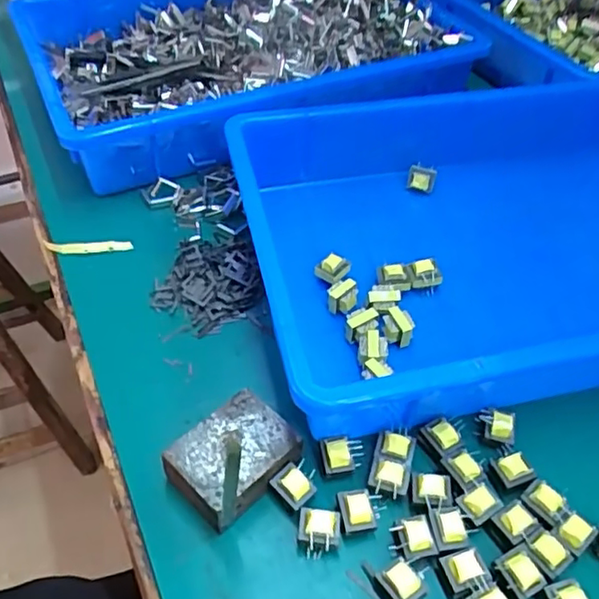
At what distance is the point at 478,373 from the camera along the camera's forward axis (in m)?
0.28

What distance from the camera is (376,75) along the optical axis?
46.5 centimetres

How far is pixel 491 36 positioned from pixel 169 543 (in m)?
0.47

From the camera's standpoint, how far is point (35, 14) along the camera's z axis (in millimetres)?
546

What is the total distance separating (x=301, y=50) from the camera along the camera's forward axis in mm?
511

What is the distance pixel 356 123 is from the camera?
16.90 inches

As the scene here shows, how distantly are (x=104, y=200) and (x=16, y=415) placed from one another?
75.9 cm

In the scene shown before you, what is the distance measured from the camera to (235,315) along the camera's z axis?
14.73 inches

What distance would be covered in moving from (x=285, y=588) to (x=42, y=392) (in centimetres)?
77.3

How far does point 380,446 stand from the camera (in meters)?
0.30

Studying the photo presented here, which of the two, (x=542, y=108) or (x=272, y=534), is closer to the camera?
(x=272, y=534)

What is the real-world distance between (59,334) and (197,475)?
1.09 m

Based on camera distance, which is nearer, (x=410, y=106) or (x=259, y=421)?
(x=259, y=421)

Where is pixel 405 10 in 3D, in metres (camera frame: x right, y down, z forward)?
(0.097, -0.266, 0.543)

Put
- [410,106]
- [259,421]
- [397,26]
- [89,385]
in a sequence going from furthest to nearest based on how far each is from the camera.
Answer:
[397,26] → [410,106] → [89,385] → [259,421]

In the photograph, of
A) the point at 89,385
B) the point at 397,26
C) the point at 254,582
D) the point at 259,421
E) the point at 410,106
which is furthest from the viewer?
the point at 397,26

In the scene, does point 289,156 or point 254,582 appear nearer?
point 254,582

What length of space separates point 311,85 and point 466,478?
30.1 centimetres

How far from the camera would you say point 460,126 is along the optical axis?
17.26 inches

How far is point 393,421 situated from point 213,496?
0.328 ft

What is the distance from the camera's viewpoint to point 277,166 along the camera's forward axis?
0.44 meters

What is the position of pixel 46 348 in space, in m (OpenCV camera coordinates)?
(-0.540, 0.106, 1.262)

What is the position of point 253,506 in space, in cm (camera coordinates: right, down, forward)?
(-2.3, 10.3, 29.4)
